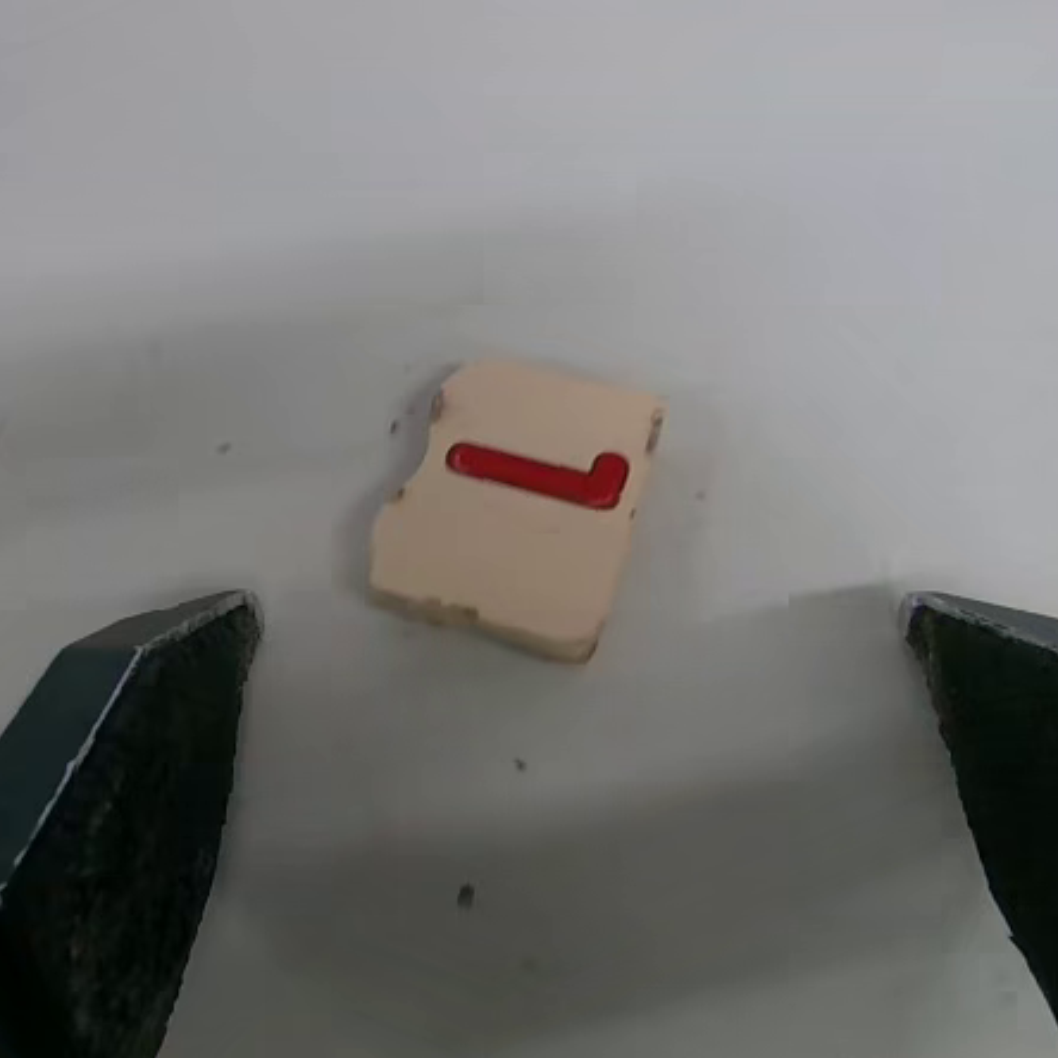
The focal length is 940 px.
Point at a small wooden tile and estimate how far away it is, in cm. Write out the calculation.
Pixel: (508, 534)
Edges: (415, 472), (630, 535)
Apparent size = √((630 - 415)² + (535 - 472)²) = 224 px
Physical size ≈ 2.6 cm
Depth = focal length · physical size / apparent size = 940 · 2.6 / 224 = 10.9 cm
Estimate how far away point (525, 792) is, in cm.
9.5
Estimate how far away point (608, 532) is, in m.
0.11
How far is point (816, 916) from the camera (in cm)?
9.0
